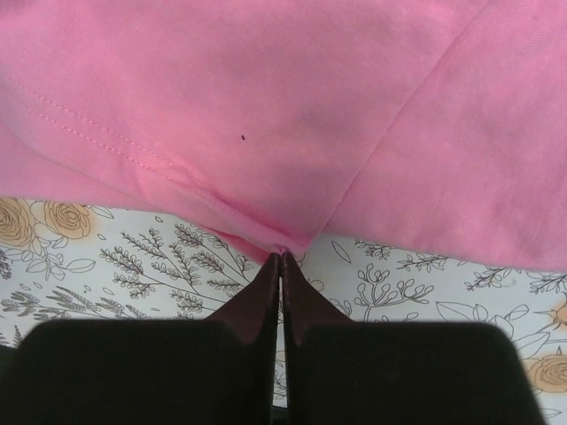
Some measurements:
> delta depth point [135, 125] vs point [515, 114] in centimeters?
Around 2.6 centimetres, I think.
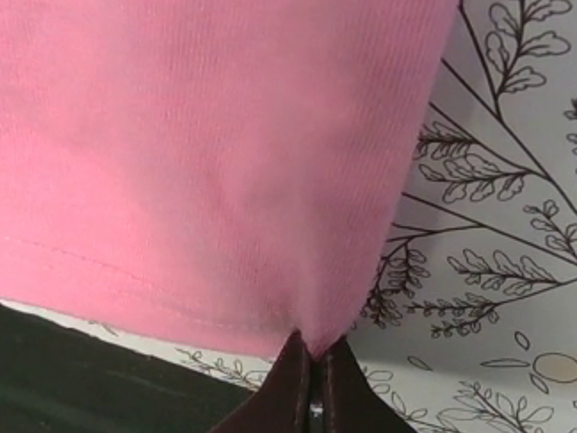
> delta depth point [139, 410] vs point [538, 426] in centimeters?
Around 6.0 centimetres, I think.
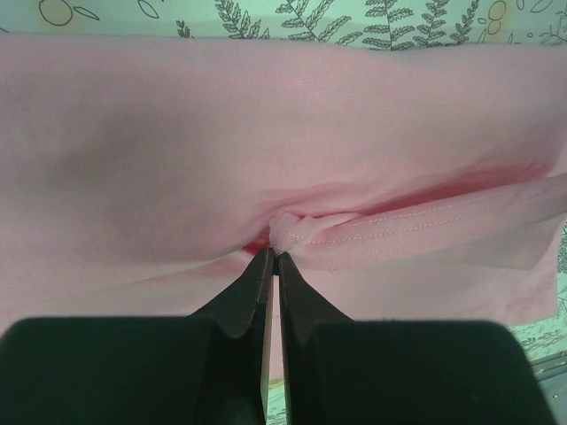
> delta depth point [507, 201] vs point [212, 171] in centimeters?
Around 3.9 centimetres, I think.
